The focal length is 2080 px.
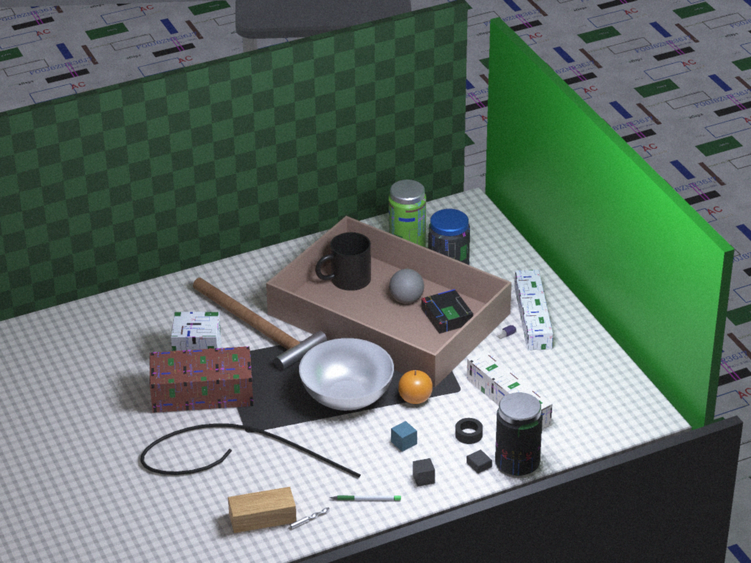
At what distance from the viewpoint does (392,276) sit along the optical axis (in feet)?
13.219

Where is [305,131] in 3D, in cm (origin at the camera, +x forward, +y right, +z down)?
(411.2, -13.9, -29.7)

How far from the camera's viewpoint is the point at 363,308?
3.950 m

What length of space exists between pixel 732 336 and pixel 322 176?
121.8 cm

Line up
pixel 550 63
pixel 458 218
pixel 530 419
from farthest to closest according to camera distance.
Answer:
1. pixel 550 63
2. pixel 458 218
3. pixel 530 419

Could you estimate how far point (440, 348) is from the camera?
3.740m

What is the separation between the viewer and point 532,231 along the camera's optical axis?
13.575ft

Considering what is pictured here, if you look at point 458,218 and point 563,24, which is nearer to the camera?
point 458,218

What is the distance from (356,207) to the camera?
428.2 centimetres

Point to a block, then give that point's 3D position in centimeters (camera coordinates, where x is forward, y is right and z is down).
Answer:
[479, 461], at (358.9, 17.9, 31.1)

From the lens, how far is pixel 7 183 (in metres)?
3.878

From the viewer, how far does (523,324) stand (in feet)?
12.772

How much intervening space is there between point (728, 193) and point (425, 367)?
1822 millimetres

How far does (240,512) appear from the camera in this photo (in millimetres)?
3465

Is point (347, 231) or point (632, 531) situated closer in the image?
point (632, 531)

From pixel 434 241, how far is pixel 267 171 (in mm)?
390

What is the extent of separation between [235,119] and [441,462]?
84.2 centimetres

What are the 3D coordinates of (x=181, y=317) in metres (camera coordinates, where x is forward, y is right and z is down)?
(3.818, -0.357, 0.067)
